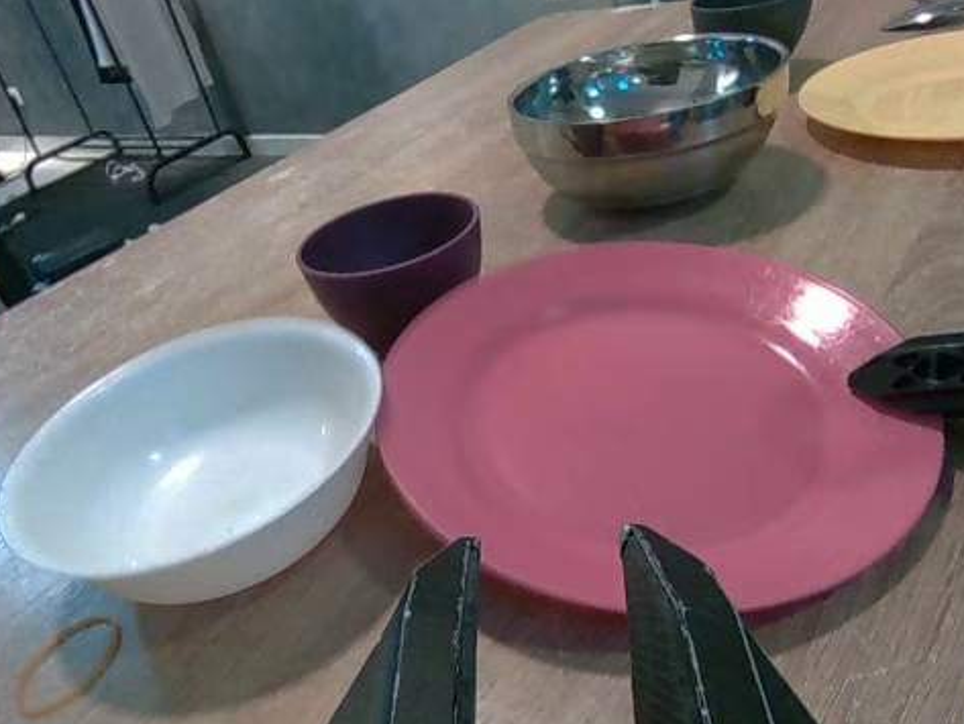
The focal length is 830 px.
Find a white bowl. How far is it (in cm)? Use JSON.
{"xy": [194, 472], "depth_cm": 36.9}
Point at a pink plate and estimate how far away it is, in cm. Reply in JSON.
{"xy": [590, 390], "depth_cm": 35.4}
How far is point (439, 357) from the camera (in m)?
0.368
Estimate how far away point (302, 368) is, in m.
0.370
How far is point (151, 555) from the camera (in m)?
0.336
